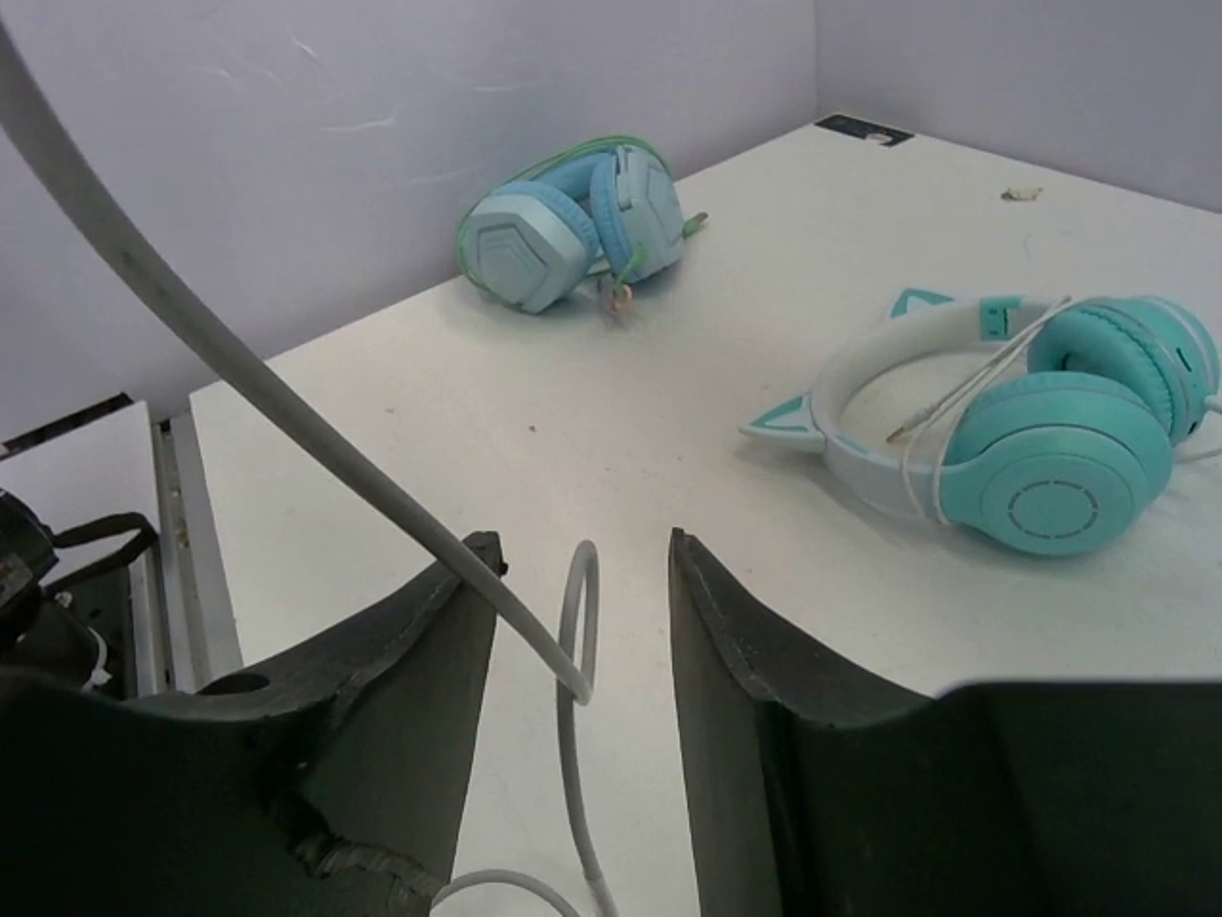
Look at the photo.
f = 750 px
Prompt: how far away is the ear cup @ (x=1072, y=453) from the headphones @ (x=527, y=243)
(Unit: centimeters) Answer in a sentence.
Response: distance from the headphones @ (x=527, y=243) to the ear cup @ (x=1072, y=453) is roughly 37.0 cm

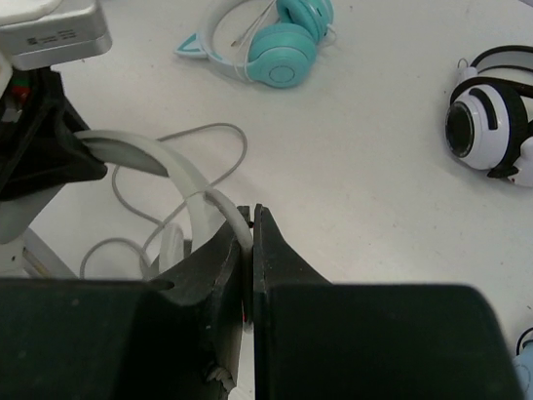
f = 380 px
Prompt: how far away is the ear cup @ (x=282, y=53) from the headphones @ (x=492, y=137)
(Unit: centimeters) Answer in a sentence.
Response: distance from the headphones @ (x=492, y=137) to the ear cup @ (x=282, y=53) is roughly 25.5 cm

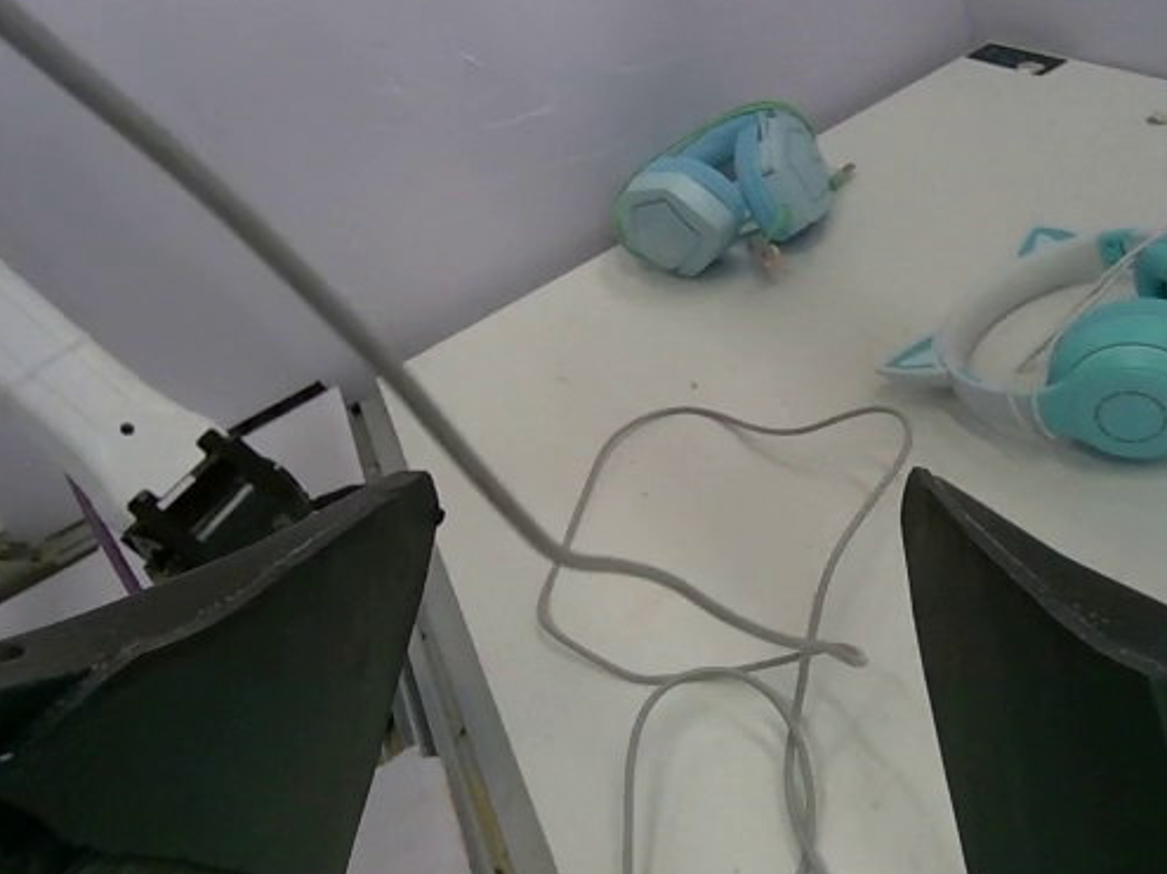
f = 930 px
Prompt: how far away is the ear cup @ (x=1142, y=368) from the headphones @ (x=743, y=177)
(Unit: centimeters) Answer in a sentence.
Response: distance from the headphones @ (x=743, y=177) to the ear cup @ (x=1142, y=368) is roughly 36.7 cm

